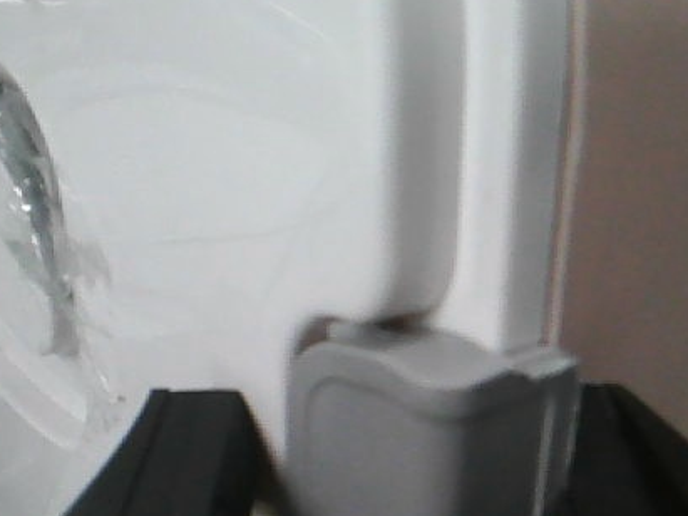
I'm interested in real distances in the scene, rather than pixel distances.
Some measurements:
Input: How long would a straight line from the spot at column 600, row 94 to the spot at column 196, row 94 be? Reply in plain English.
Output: 47 mm
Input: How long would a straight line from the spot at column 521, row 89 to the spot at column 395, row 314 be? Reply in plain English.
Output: 27 mm
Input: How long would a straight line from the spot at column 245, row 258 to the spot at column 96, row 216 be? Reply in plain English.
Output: 41 mm
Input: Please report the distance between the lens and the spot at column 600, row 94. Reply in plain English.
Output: Estimated at 81 mm.
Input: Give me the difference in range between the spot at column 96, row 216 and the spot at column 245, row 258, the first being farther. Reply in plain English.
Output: 30 mm more distance.
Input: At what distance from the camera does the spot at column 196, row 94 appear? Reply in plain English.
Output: Its depth is about 101 mm.
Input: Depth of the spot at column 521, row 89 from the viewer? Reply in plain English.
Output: It's roughly 77 mm from the lens.
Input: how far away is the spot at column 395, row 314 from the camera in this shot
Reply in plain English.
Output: The depth is 88 mm.
